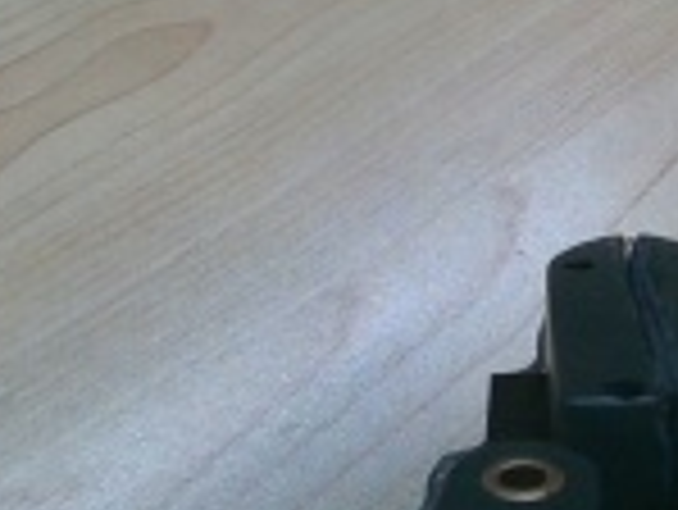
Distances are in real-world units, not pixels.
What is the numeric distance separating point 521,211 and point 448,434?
0.04 metres

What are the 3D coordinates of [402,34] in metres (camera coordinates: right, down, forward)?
(0.012, -0.040, 0.182)

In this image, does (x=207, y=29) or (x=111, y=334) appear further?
(x=207, y=29)

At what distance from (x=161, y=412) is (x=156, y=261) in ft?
0.08

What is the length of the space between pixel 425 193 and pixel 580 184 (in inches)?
1.06

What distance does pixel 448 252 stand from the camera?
159 mm

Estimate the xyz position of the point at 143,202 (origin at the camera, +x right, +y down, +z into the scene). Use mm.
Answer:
(-30, -8, 163)

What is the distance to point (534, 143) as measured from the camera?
170 millimetres

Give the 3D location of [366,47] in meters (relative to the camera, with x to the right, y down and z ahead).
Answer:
(0.005, -0.037, 0.180)

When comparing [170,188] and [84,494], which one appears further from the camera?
[170,188]

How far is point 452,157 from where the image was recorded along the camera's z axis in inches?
6.64

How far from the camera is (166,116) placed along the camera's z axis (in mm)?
171

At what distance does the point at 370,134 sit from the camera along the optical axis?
17.0 cm

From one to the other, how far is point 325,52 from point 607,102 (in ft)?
0.17

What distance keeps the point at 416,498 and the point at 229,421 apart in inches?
1.13

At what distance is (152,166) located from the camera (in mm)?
166

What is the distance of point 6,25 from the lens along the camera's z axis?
18.0 cm

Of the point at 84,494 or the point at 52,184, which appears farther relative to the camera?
the point at 52,184

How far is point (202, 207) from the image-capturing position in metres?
0.16

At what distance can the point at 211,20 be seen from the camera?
0.18 m

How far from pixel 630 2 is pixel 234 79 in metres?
0.08
